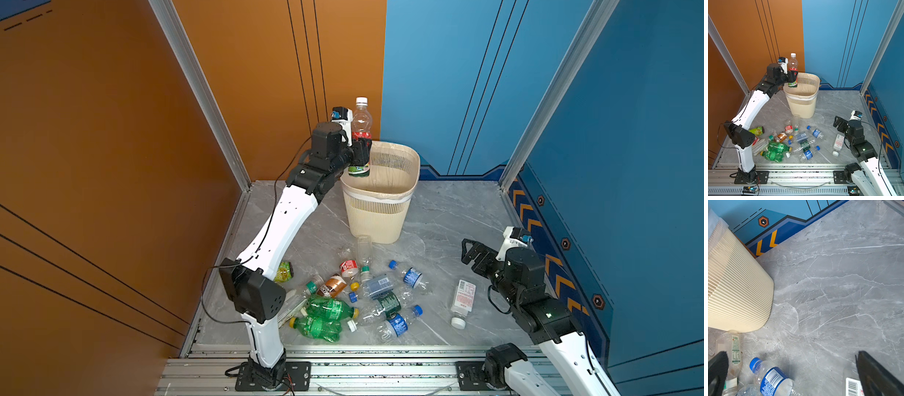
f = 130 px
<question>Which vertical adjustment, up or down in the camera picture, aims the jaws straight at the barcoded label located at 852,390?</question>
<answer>down</answer>
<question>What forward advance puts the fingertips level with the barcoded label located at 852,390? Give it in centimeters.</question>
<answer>approximately 5.3cm</answer>
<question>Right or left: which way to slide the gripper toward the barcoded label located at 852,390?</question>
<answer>right</answer>
